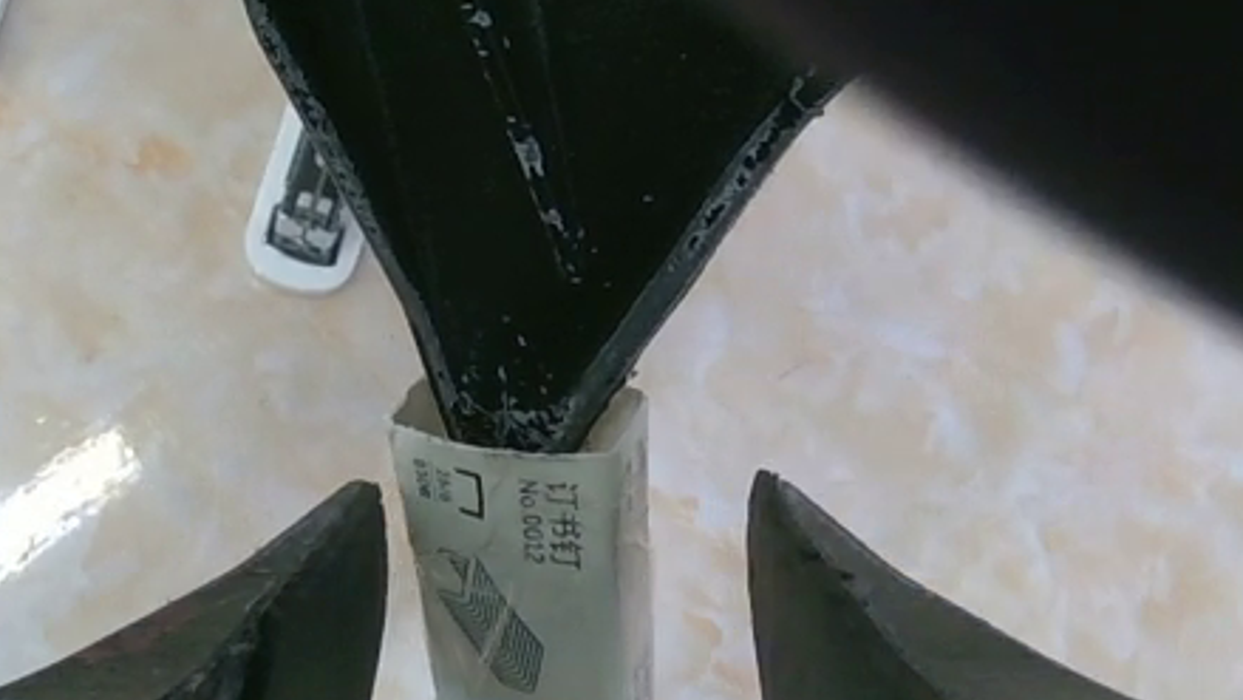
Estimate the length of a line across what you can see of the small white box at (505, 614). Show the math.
Physical span ≈ 3.1 cm
Edge pixels: (427, 617), (650, 611)
Span in the image = sqrt((650 - 427)^2 + (617 - 611)^2) = 223 px
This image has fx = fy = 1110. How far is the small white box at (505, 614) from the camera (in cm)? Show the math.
Depth = focal length * physical span / span in the image = 1110 * 3.1 / 223 = 15.4 cm
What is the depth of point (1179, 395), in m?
0.396
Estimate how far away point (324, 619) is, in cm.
11.2
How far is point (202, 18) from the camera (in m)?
0.308
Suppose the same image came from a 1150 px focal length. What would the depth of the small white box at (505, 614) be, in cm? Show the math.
Depth = focal length * physical span / span in the image = 1150 * 3.1 / 223 = 16.0 cm
